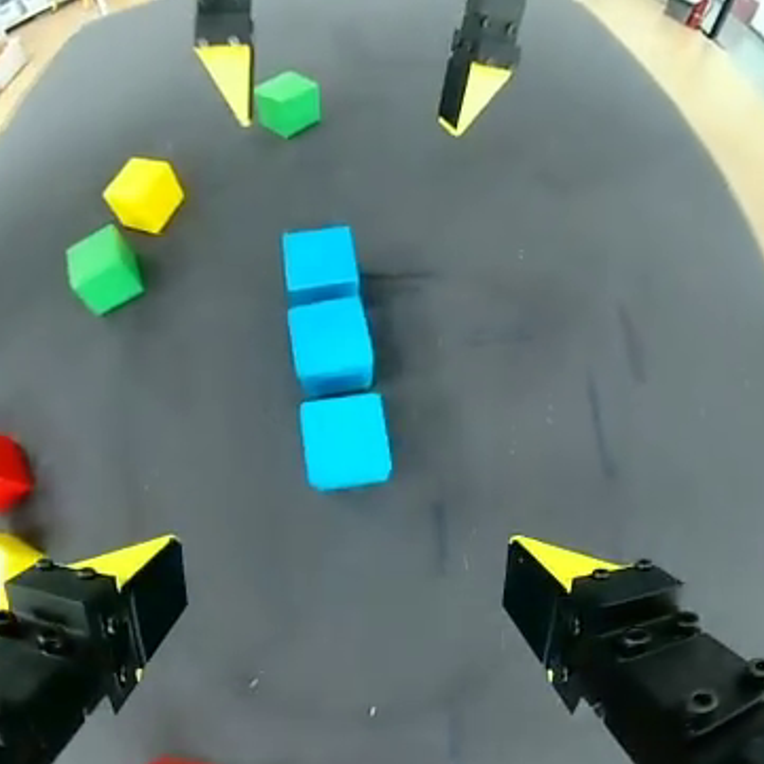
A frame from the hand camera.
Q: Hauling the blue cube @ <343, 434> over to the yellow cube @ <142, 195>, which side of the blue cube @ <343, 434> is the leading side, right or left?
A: Left
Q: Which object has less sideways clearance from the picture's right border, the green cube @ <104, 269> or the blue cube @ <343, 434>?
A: The blue cube
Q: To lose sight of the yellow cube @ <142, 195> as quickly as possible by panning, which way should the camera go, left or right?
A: Right
